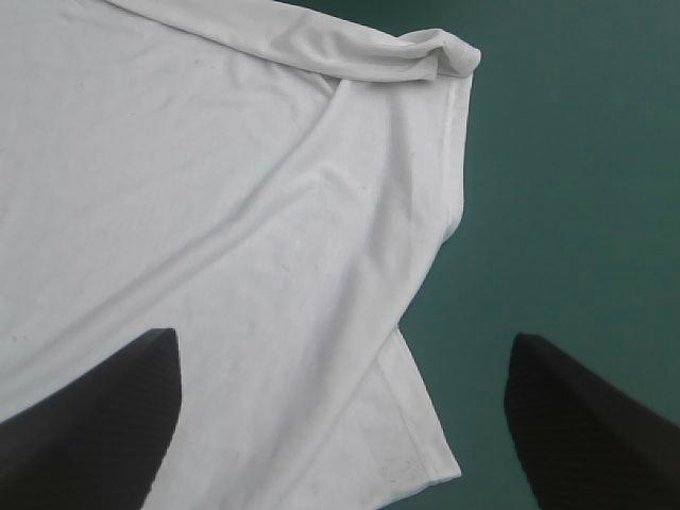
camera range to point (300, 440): 13.8 inches
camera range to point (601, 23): 20.6 inches
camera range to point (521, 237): 16.7 inches
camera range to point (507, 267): 16.3 inches
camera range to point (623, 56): 20.0 inches
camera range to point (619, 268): 16.7 inches
